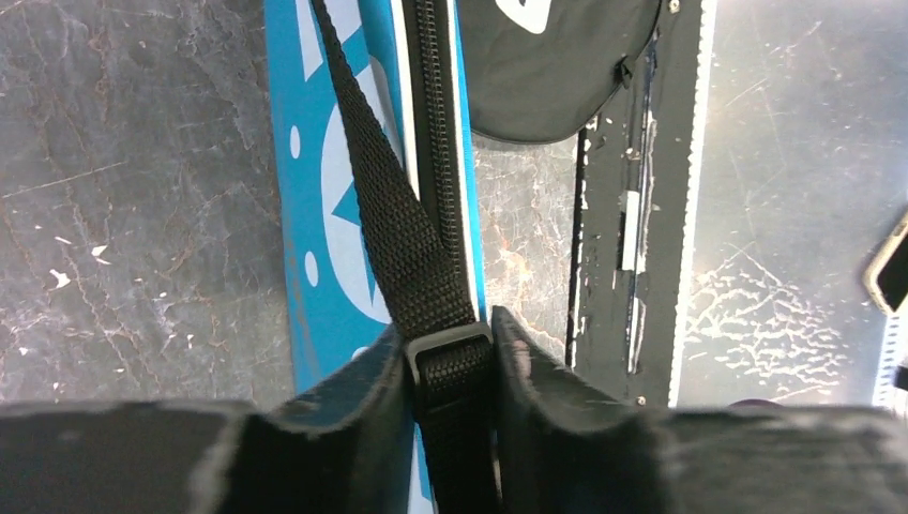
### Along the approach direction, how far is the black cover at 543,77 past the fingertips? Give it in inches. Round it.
9

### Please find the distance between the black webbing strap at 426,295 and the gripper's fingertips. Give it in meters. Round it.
0.04

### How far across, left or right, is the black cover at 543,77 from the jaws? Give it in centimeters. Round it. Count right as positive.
6

